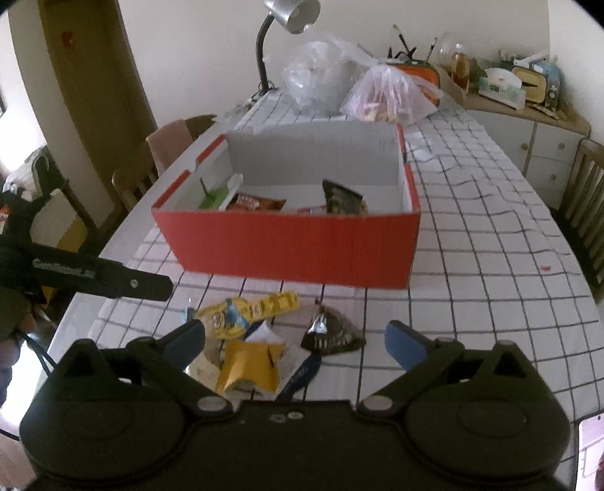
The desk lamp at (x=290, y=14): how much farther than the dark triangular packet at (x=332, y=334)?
about 12.8in
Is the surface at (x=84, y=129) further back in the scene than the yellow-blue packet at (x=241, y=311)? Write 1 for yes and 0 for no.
1
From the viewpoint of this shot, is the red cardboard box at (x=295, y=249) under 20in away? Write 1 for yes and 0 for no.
1
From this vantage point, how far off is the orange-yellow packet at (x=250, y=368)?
about 8.3in
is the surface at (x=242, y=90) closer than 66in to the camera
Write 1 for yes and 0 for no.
1
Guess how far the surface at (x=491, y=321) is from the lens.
about 9.4in
